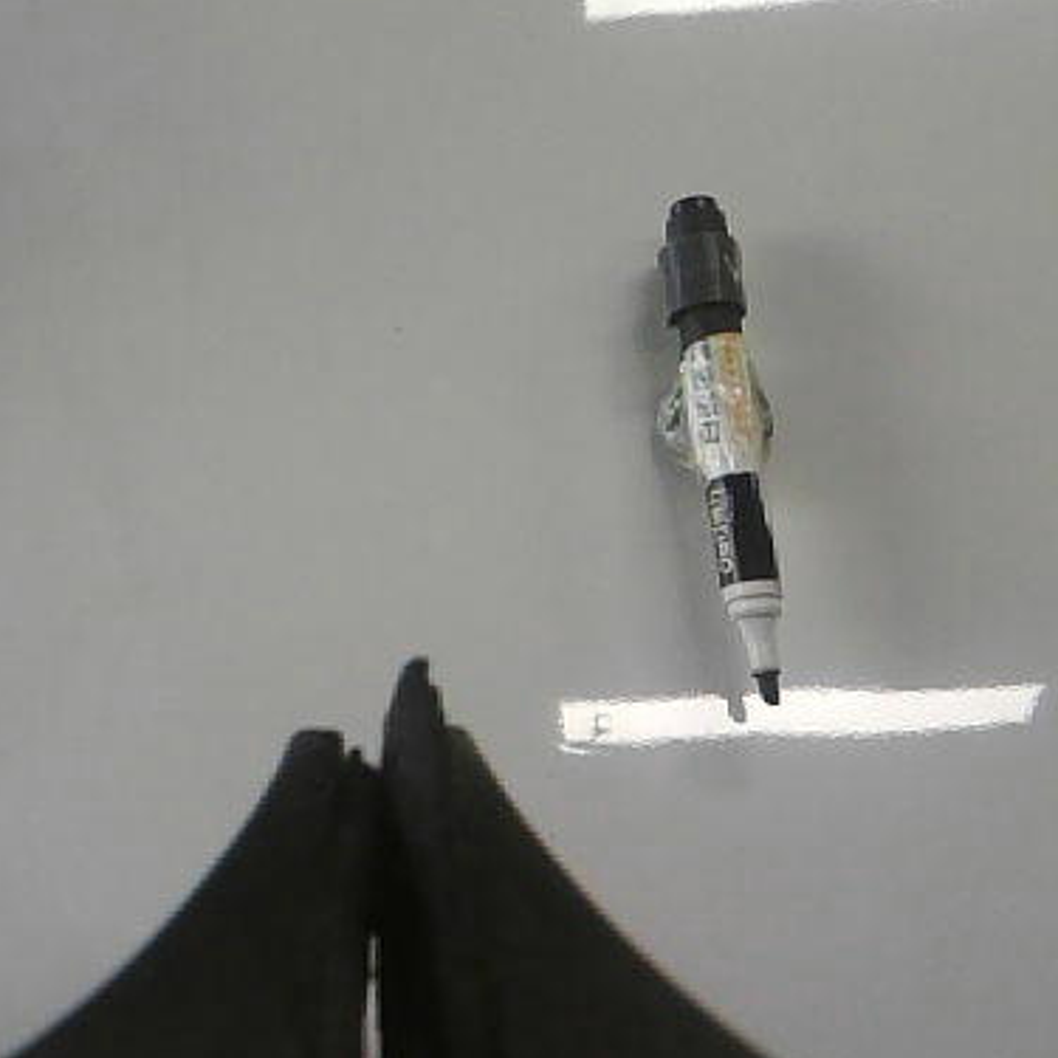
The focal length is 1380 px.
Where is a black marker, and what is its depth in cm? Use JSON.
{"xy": [712, 418], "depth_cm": 35.3}
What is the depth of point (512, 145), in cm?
40.5
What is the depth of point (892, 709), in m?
0.360
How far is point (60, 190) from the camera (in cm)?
41.1
